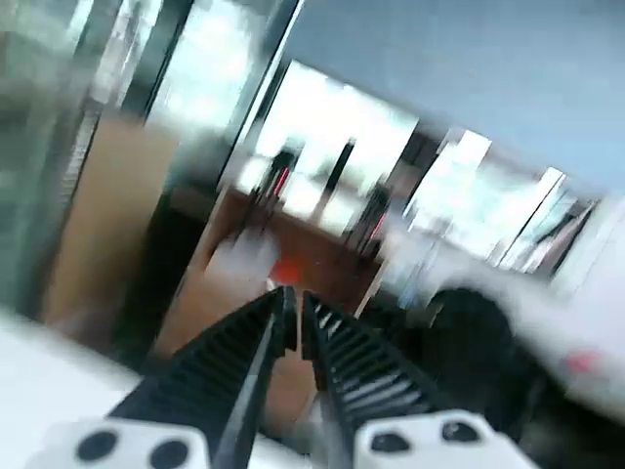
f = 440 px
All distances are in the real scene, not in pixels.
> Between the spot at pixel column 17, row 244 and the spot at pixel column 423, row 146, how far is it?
Around 1.75 m
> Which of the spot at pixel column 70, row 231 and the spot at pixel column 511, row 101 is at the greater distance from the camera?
The spot at pixel column 511, row 101
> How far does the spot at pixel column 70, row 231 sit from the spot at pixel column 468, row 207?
Around 1.73 m
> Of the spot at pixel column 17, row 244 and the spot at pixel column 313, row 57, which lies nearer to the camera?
The spot at pixel column 17, row 244
